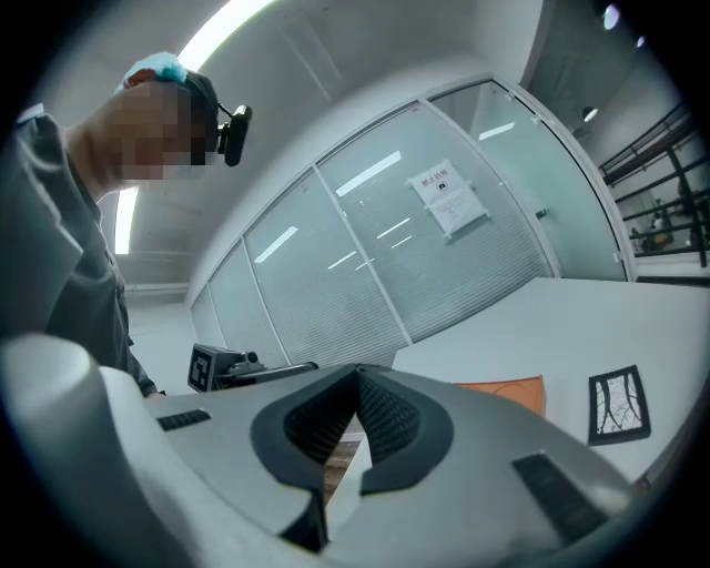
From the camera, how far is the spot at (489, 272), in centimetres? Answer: 87.2 centimetres.
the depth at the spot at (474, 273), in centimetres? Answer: 90.8 centimetres.
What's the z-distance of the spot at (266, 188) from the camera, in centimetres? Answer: 150.1 centimetres.
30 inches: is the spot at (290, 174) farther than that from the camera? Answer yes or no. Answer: Yes.
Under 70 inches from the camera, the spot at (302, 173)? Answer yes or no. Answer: Yes.
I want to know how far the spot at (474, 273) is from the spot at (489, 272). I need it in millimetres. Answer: 103 millimetres.
